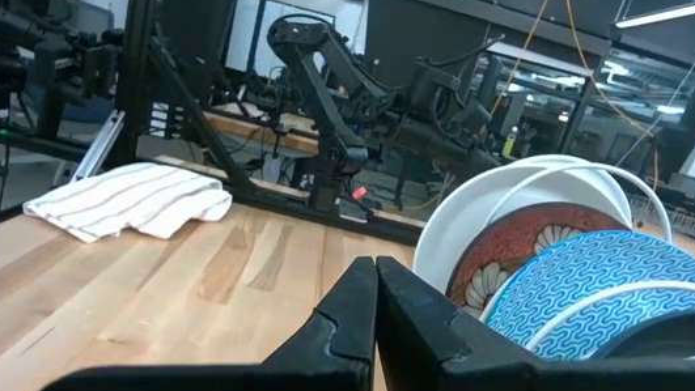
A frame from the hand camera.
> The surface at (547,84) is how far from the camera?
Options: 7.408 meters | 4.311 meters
4.311 meters
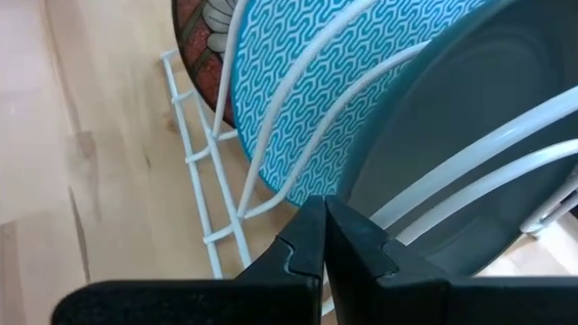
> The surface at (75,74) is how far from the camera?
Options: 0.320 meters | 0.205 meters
0.320 meters
